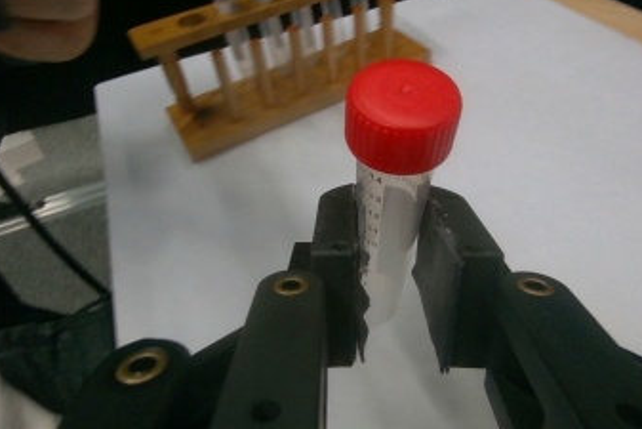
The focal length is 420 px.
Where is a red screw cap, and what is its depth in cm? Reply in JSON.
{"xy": [402, 100], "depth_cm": 6.0}
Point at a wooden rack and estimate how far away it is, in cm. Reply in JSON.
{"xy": [223, 117], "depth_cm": 34.3}
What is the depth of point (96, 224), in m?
1.168
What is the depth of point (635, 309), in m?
0.222
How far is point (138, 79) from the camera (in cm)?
42.5
